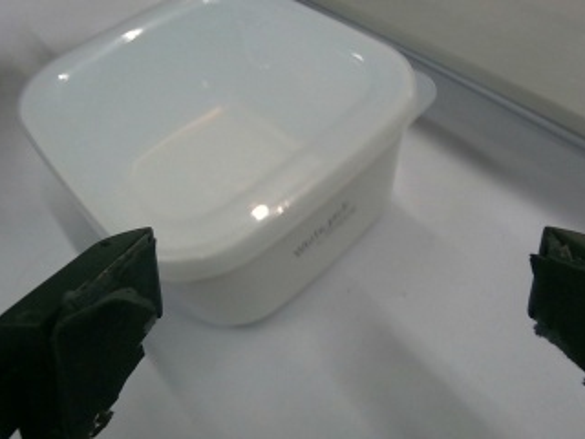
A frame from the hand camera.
Measured from the camera, is the spot at <516, 394> farther than the spot at <11, 203>? Reply YES or NO.
Answer:
NO
Depth to the spot at <510, 183>, please. No need to be exact.
Answer:
It's about 18cm away.
Determine whether the spot at <553, 139> is located at a distance greater than 9.8cm from the camera. Reply YES or NO.
Answer:
YES
how far away is the spot at <357, 242> from the camera in this shot
No need to be exact.
Answer:
I'd say 17cm.
Which is farther away in this picture, the spot at <534, 361> or the spot at <498, 202>?
Answer:
The spot at <498, 202>, I'd say.
what is distance between the spot at <534, 361> and the spot at <553, 139>
No need to be exact.
Answer:
About 11cm, straight-line.
